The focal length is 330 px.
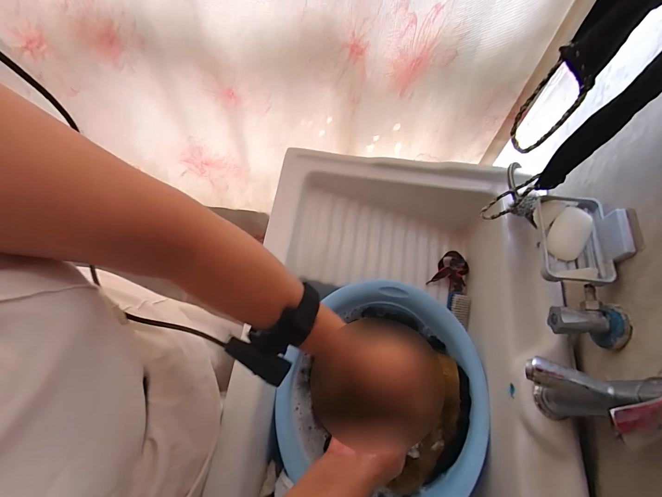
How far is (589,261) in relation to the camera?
46.3 centimetres

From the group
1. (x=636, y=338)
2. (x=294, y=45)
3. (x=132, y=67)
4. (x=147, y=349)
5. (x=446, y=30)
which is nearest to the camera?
(x=147, y=349)

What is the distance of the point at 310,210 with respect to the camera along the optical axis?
0.698 m

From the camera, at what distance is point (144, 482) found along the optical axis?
0.303 meters

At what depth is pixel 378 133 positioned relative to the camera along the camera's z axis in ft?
2.177

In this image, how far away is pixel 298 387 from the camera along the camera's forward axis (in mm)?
596

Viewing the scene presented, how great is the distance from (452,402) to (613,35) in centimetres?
53.7

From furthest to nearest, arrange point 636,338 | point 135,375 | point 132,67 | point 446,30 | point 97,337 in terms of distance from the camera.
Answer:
point 132,67 → point 446,30 → point 636,338 → point 135,375 → point 97,337

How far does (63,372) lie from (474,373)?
1.883 feet

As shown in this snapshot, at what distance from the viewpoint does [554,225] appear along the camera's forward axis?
48.0cm

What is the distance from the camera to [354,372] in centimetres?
59.3

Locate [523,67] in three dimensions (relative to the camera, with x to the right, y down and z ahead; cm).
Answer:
(30.6, -28.8, 52.8)

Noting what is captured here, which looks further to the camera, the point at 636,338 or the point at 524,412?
the point at 524,412

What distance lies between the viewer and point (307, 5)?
0.517m

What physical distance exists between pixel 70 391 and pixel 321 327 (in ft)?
0.656

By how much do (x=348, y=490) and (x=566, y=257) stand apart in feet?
1.327

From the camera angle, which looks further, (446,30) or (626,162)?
(446,30)

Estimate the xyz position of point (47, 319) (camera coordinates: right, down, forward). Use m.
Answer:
(-0.179, 0.045, 0.209)

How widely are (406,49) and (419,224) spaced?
348 millimetres

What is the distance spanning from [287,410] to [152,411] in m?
0.303

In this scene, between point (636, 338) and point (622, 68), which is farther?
point (622, 68)

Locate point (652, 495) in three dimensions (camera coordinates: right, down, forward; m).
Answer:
(0.336, 0.259, 0.348)

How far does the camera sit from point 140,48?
1.990 feet
